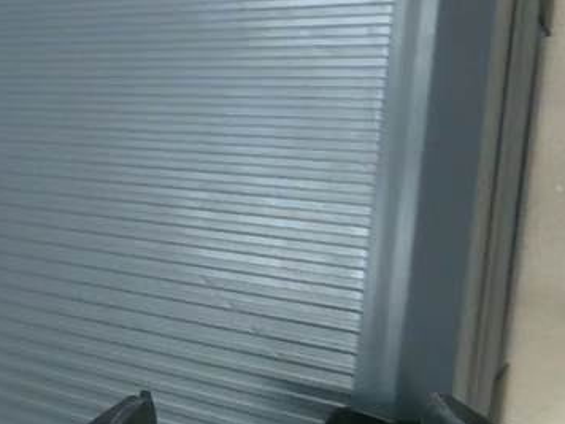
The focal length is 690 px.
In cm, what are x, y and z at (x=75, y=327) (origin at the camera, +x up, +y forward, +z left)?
(-3.5, 20.6, 6.2)

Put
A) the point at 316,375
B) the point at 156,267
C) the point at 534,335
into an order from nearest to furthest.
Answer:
the point at 316,375 → the point at 156,267 → the point at 534,335

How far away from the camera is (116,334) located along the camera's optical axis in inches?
7.83

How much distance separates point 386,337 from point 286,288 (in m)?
0.029

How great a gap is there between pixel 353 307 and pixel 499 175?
0.166 feet

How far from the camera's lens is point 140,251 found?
0.195 meters

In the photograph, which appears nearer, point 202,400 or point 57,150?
point 202,400

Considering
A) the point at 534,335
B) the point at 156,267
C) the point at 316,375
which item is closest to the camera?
the point at 316,375

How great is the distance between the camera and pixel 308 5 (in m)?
0.173

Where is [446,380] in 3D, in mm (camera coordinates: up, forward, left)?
(-38, 155, -37)

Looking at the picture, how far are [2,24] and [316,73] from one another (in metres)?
0.114

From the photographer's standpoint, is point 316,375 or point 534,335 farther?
point 534,335

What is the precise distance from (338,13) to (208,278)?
7.6 cm

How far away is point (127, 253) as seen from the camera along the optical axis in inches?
7.77

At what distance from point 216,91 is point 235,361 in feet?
0.234

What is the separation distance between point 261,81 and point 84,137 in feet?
0.199

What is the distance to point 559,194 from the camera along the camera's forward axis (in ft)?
0.776

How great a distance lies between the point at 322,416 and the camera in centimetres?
16.8

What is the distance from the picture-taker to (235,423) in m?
0.180

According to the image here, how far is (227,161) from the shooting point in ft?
0.600

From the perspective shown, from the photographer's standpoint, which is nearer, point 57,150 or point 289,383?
point 289,383

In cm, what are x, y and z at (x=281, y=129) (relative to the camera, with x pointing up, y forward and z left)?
(2.1, 17.5, 0.0)

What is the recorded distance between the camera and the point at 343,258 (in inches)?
6.57
